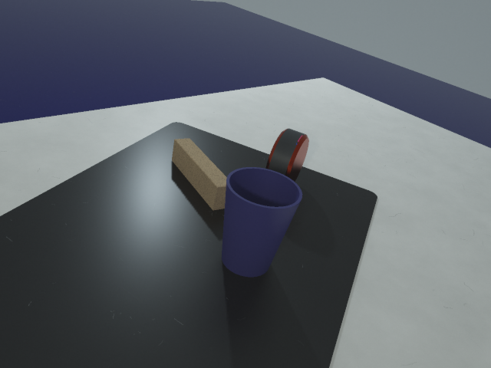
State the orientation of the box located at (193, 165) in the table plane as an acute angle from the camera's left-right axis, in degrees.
59
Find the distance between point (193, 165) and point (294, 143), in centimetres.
13.9
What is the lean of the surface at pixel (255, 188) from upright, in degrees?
7
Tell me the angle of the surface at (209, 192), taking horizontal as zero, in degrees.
90
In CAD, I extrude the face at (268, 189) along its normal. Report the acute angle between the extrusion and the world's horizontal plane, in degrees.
7
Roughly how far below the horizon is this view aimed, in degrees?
29
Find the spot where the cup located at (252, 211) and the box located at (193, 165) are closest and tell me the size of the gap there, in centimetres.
6.3
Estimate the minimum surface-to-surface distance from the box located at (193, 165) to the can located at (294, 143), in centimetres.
6.6
